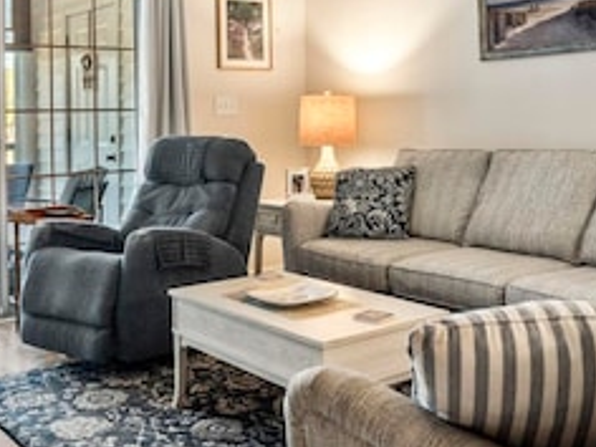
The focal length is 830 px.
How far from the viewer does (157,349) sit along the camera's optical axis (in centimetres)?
343

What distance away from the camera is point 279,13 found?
5.18m

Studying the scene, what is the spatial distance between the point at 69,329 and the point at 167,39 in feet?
6.15

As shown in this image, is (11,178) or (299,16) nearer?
(11,178)

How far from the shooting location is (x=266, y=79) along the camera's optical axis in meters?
5.16

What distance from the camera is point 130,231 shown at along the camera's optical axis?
13.0 ft

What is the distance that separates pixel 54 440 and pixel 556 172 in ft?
7.85

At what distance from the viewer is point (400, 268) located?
141 inches

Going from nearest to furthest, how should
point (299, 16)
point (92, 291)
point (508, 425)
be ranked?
point (508, 425) → point (92, 291) → point (299, 16)

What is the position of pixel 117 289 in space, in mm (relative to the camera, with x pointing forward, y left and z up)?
(3305, 729, -256)

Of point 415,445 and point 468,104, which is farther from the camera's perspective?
point 468,104

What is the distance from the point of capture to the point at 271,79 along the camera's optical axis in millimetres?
5187

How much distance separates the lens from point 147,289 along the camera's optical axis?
336 centimetres

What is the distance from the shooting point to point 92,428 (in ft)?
9.28

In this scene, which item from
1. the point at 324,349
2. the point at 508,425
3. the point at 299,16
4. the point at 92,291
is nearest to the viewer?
the point at 508,425

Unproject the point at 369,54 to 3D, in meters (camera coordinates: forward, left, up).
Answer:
(4.88, -0.42, 1.02)

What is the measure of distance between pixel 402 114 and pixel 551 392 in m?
3.75

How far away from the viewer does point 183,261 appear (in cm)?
342

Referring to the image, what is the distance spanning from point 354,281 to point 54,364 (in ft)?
4.45

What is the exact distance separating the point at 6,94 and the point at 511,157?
2592mm

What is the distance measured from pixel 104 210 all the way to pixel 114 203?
0.24 feet

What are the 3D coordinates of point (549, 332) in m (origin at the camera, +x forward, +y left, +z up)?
(1.10, -0.32, -0.13)

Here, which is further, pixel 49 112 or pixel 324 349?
pixel 49 112
